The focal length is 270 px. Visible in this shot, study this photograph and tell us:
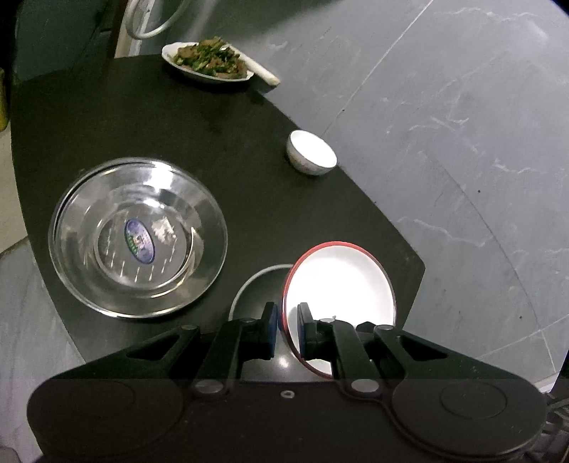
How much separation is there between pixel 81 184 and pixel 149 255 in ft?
0.32

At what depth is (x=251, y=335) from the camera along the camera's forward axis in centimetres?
9.8

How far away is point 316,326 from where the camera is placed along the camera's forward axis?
0.11m

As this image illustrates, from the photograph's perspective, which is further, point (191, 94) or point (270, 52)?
point (270, 52)

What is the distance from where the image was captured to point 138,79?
34.0cm

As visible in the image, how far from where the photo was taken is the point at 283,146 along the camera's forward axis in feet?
1.38

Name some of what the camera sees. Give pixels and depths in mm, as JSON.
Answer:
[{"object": "red-rimmed plate", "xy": [341, 281], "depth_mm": 185}]

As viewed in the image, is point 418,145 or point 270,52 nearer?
point 418,145

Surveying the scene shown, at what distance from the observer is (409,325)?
53.8 centimetres

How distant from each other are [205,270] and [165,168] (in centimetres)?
11.5

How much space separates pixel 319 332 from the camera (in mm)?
106

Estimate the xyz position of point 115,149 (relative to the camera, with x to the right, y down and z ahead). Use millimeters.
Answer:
(-208, -114, 256)

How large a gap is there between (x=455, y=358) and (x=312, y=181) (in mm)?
365

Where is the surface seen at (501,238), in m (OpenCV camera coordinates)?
(0.363, -0.011, 0.349)

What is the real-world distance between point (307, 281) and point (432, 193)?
0.34 meters

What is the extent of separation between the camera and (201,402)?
52 mm

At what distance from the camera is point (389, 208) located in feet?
1.52
